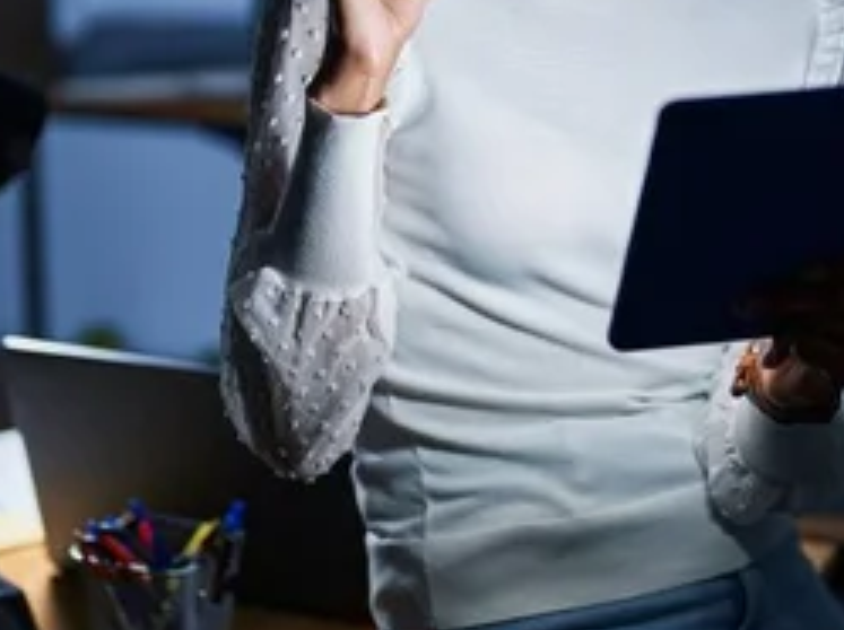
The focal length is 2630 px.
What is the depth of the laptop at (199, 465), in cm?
184.6
